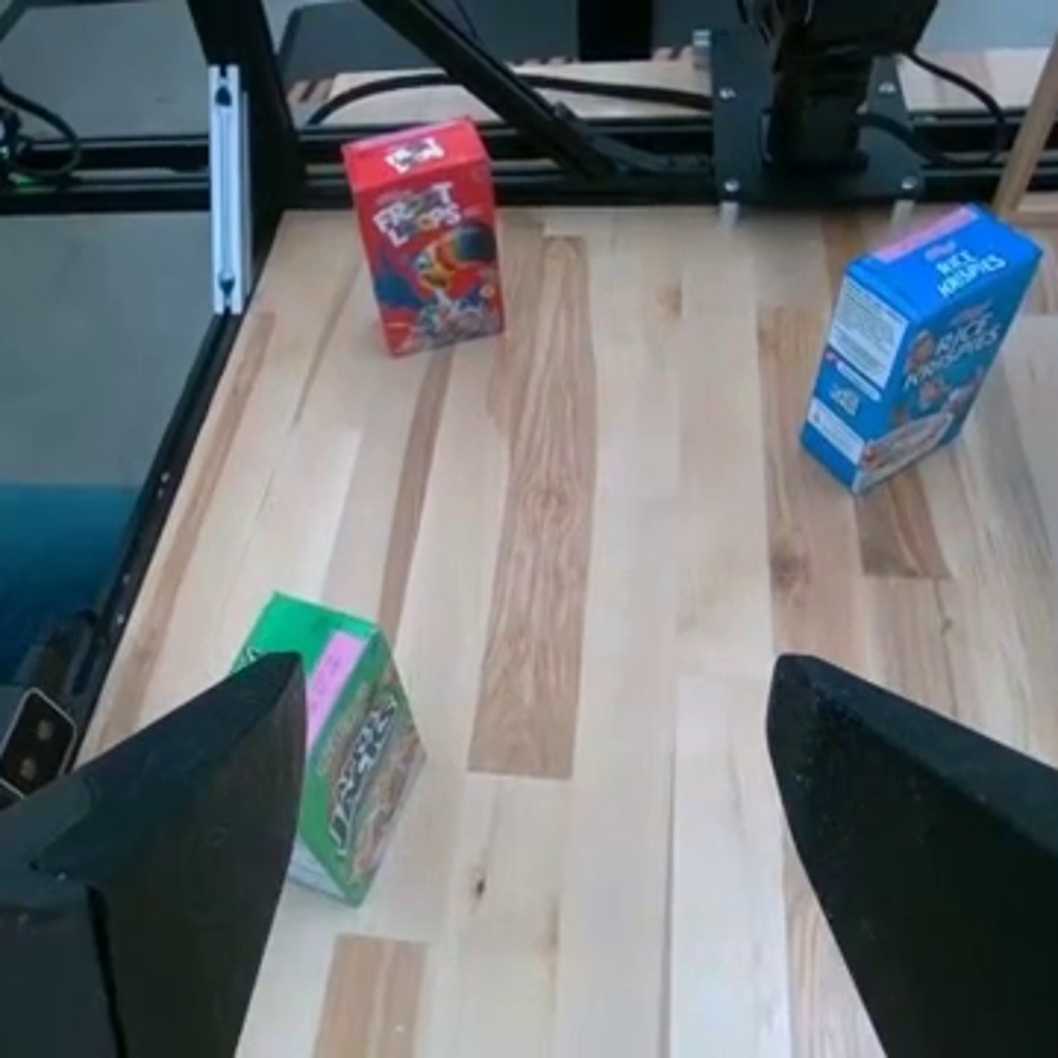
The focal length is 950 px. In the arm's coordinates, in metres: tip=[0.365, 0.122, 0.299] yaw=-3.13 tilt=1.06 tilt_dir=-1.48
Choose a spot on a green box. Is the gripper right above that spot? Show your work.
Green box: at (362, 730)
Going straight down, the gripper lands: below the picture
Gap right in the picture ≈ -0.073 m
Gap up in the picture ≈ 0.115 m
Picture right, in the arm's axes = (cos(yaw), sin(yaw)) = (cos(-3.13), sin(-3.13)) = (-1.000, -0.012)
Picture up, in the arm's axes = (-sin(yaw), cos(yaw)) = (0.012, -1.000)
Move = gap right * picture right + gap up * picture up = -0.073 * (-1.000, -0.012) + 0.115 * (0.012, -1.000) = (0.074, -0.114) m
Goal = tip + move = (0.365, 0.122) + (0.074, -0.114) = (0.439, 0.008) m
Distance to move = sqrt(0.074^2 + (-0.114)^2) = 0.136 m
Lined up (within 0.02 m)? 0.136 >= 0.02, so no
